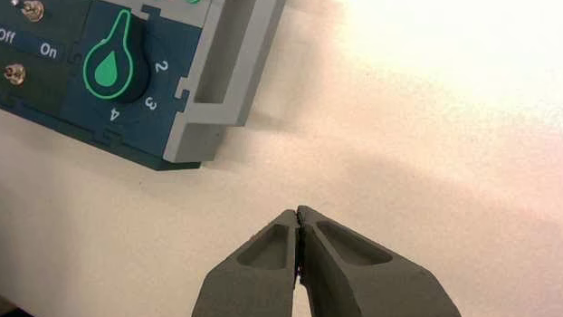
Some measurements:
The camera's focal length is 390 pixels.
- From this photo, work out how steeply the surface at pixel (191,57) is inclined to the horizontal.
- around 2 deg
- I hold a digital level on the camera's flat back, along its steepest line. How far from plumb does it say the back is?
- around 77 deg
